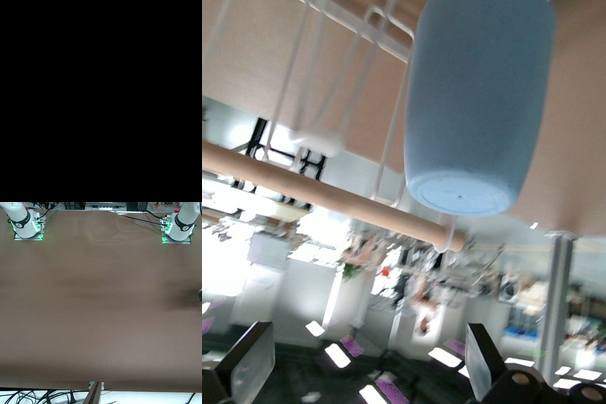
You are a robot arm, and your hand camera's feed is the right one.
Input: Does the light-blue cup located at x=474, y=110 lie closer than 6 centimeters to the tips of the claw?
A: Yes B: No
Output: B
